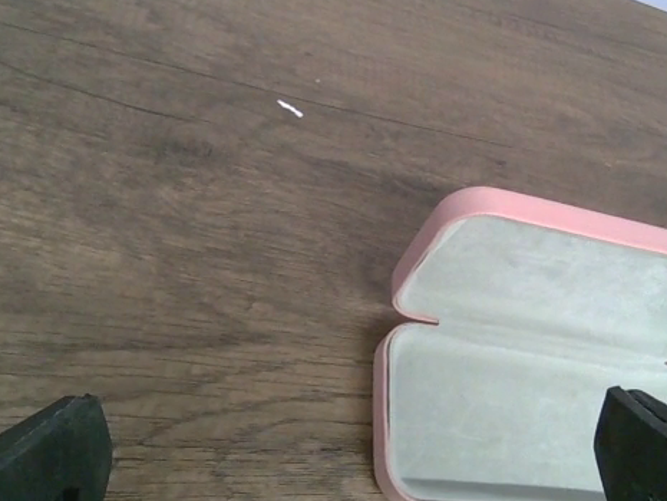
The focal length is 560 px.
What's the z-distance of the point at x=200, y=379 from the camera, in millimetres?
Maybe 210 millimetres.

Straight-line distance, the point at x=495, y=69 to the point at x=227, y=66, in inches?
Looks like 7.0 inches.

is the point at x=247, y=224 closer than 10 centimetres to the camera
no

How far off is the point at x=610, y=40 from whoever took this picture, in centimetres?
43.0 centimetres.

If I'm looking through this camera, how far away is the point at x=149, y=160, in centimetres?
Around 24.8 centimetres.

